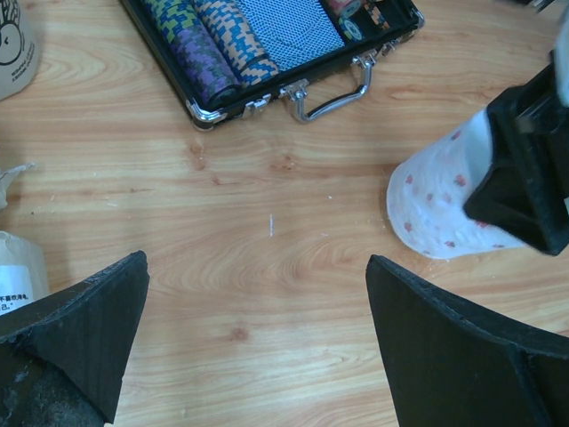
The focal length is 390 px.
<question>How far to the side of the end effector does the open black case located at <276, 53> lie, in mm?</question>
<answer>17 right</answer>
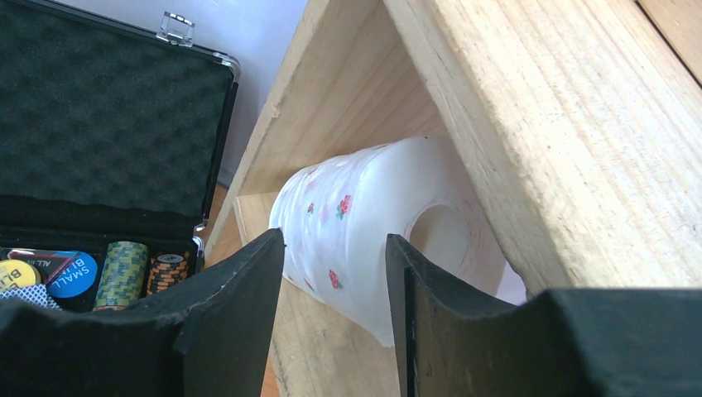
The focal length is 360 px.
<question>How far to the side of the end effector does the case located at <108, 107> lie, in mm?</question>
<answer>217 left</answer>
